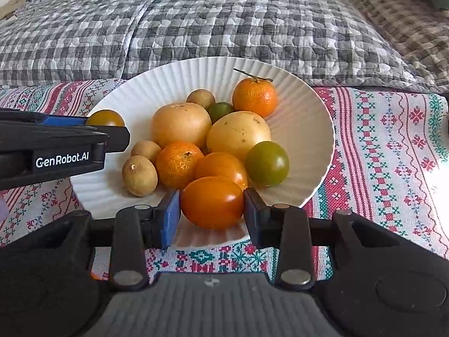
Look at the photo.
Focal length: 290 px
Q: With the gripper camera view in mind, would the green tomato at [267, 162] be narrower than 10mm?
[1] No
[2] Yes
A: 1
Q: For a robot that picked up the tan fruit at [140, 178], which way would it carry it to reach the white ribbed plate at [301, 123], left or right in the frame?
[1] left
[2] right
A: 2
Q: For the white ribbed plate at [301, 123] to end up at the orange tomato at [212, 200], does it shift right or left?
[1] right
[2] left
A: 2
